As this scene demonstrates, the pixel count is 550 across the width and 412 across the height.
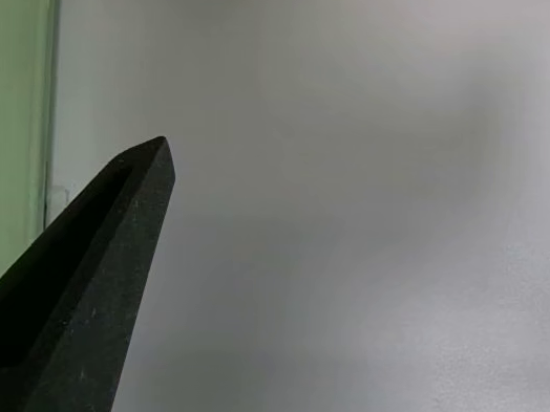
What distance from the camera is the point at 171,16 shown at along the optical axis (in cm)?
23.3

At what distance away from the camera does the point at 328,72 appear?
0.225m

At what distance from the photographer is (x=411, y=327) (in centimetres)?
21.9

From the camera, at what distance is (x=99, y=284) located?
0.088 m

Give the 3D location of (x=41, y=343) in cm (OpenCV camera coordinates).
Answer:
(-2.5, 1.5, 7.8)

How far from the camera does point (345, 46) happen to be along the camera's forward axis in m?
0.224

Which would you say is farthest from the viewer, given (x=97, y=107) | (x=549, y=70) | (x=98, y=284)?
(x=97, y=107)

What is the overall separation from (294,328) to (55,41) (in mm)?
125

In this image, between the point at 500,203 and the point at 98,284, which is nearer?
the point at 98,284

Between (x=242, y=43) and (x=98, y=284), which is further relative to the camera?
(x=242, y=43)

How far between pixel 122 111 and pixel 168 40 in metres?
0.028

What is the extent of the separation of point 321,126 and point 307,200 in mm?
25

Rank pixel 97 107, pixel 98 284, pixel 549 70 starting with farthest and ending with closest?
pixel 97 107 > pixel 549 70 > pixel 98 284

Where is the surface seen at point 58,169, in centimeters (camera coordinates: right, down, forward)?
(-7.0, -1.2, 23.7)

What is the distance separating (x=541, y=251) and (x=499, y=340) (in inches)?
1.26

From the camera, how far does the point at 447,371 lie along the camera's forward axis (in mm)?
217

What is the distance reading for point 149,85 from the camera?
9.19 inches

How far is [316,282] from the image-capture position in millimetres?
224

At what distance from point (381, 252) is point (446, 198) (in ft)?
0.090

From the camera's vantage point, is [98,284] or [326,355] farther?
[326,355]

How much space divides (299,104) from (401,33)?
0.041 meters

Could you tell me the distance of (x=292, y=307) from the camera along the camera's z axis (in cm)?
22.5

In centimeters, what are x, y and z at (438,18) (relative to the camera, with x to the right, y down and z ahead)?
(5.4, -6.2, 22.0)
